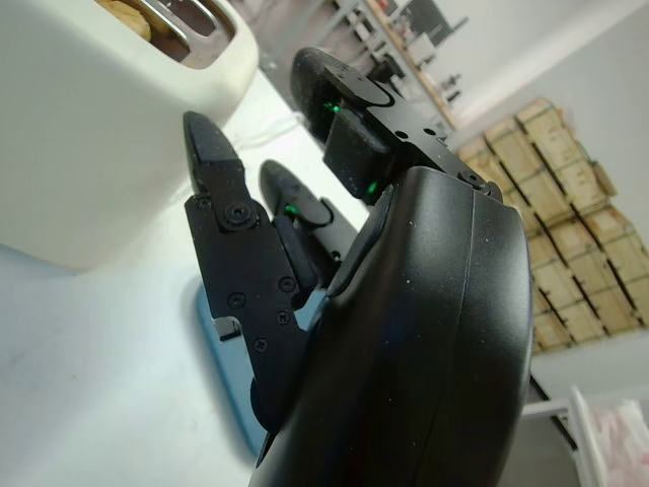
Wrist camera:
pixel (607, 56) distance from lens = 2.07 m.
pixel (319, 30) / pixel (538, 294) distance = 3.02 m.
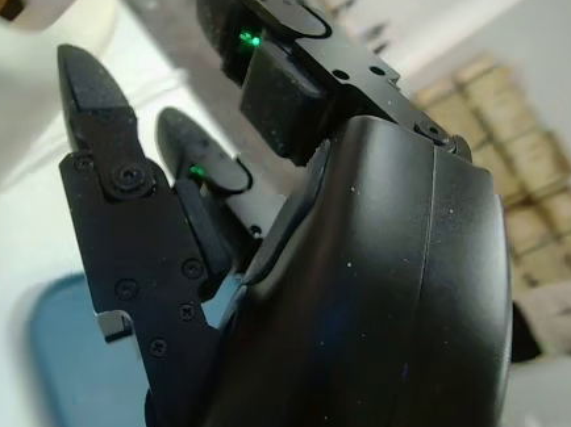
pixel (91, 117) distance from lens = 0.08 m.
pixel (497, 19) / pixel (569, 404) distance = 2.58 m.
